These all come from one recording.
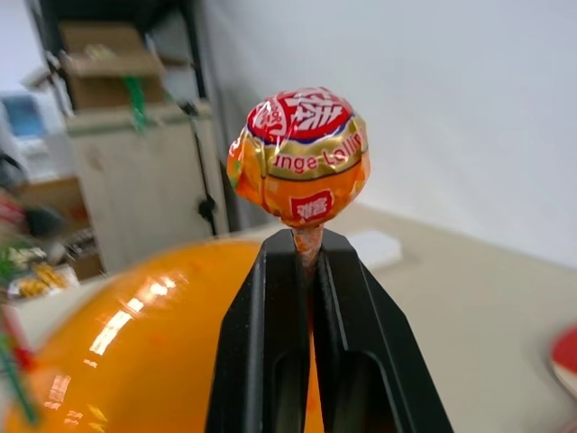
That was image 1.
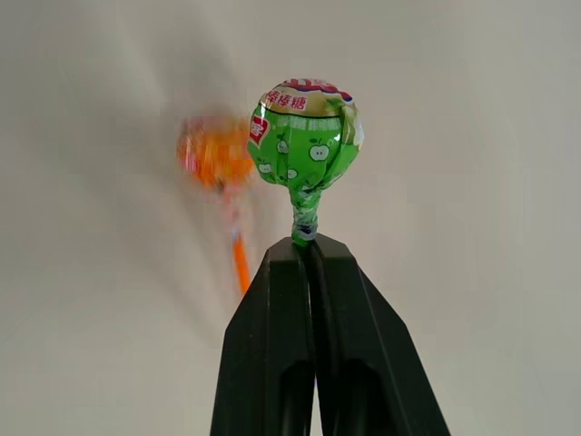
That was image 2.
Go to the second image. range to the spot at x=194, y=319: 136 mm
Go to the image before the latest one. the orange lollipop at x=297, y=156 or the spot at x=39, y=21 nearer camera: the orange lollipop at x=297, y=156
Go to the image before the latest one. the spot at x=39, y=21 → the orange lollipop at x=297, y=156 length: 1284 mm
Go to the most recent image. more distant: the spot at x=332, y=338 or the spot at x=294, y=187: the spot at x=294, y=187
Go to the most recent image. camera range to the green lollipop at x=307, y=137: 80 mm
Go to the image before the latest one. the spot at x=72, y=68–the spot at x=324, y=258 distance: 999 mm
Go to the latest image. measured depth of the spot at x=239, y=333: 64 mm
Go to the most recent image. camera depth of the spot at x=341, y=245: 88 mm
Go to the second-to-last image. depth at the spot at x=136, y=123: 901 mm
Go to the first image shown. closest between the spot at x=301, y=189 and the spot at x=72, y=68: the spot at x=301, y=189
